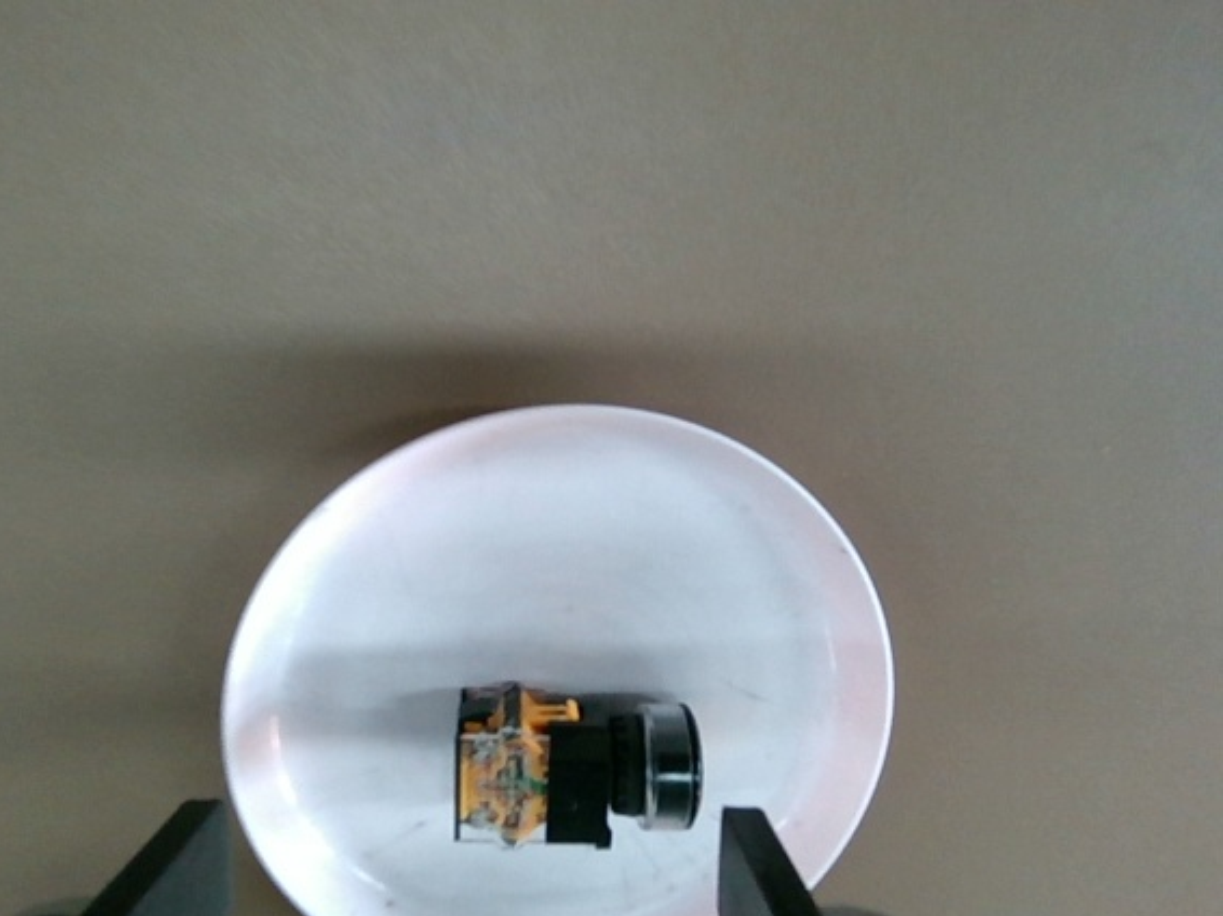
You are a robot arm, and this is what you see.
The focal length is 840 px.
> What is the depth value of the white plate? I need it in m. Digits only.
0.225
> What would a ruler say the small dark component at <547, 761> is, lengthwise? I need it in m. Digits only.
0.063
> For a two-finger grasp, how wide is the small dark component at <547, 761>? I need it in m. Digits only.
0.038
